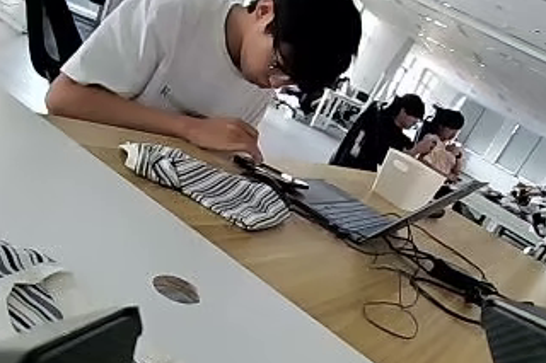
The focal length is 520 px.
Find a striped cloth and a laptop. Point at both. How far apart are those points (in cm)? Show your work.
Striped cloth: at (246, 201), depth ≈ 78.1 cm
Laptop: at (323, 201), depth ≈ 97.9 cm
Gap in the image plane ≈ 11.5 cm
Depth gap = 97.9 − 78.1 = 19.8 cm
Straight-line distance = √(gap in the image plane² + depth gap²) = √(11.5² + 19.8²) = 22.9 cm
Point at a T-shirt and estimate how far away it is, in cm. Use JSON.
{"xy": [156, 51], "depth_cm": 90.3}
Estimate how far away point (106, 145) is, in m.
0.722
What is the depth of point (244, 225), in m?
0.710
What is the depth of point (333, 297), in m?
0.658
